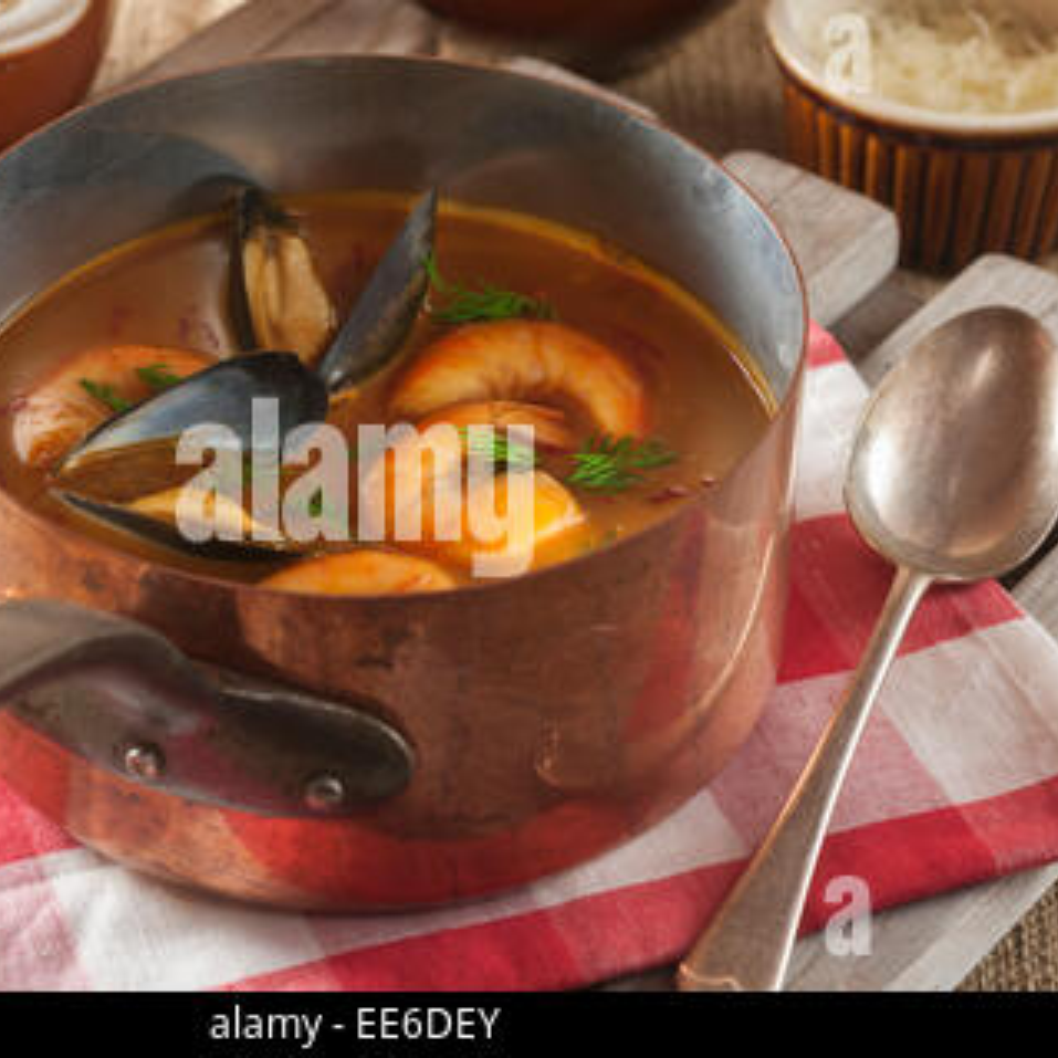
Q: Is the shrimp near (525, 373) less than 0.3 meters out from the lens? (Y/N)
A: N.
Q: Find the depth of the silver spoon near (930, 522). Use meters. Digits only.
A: 0.548
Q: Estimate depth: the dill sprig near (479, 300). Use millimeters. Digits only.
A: 556
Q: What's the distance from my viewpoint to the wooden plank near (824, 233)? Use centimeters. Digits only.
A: 65.4
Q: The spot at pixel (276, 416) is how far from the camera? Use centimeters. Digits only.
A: 51.4
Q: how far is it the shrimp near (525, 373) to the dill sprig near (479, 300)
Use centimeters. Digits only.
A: 3.0
